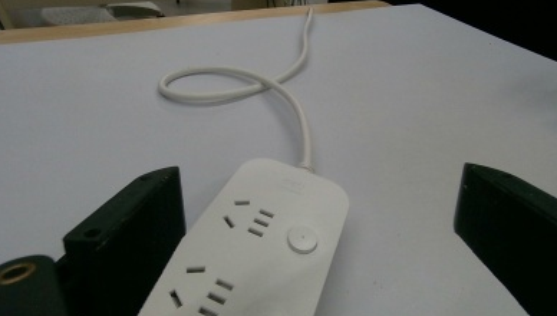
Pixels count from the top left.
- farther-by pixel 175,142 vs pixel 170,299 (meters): 0.114
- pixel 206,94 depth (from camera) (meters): 0.280
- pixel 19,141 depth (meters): 0.223
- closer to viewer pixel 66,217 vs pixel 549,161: pixel 66,217
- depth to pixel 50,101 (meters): 0.260
